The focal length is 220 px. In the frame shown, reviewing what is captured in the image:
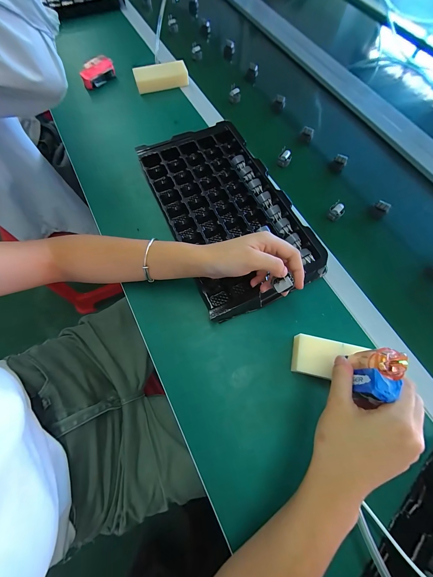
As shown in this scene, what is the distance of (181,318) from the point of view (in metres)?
0.34

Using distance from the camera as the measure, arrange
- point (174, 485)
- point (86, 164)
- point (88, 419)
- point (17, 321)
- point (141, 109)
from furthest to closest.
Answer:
point (17, 321) > point (141, 109) > point (86, 164) > point (174, 485) > point (88, 419)

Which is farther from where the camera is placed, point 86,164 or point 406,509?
point 86,164

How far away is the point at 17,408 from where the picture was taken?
0.746 ft

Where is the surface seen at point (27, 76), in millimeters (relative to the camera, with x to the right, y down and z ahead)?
(-256, -286, 302)

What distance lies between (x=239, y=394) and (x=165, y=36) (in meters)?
0.92

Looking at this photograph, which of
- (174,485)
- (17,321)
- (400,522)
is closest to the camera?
(400,522)

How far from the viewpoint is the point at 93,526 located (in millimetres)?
342

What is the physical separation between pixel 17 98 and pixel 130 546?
124.2cm

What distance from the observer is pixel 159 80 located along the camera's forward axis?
51.7cm

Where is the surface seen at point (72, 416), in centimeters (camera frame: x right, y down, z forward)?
(-21.3, 19.0, 33.0)

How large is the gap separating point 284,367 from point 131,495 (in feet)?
1.09

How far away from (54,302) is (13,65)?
1.08 m

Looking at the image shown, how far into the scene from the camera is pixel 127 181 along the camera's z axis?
0.44m

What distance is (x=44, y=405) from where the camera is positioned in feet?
1.08

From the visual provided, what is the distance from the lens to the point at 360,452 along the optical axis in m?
0.20

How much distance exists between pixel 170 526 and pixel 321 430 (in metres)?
0.91

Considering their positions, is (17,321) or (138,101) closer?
(138,101)

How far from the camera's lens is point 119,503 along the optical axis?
1.186 feet

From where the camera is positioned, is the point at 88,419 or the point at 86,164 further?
the point at 86,164

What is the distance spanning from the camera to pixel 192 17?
701mm

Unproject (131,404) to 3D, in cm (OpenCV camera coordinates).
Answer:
(-16.4, 22.3, 42.8)

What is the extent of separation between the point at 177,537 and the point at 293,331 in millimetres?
883
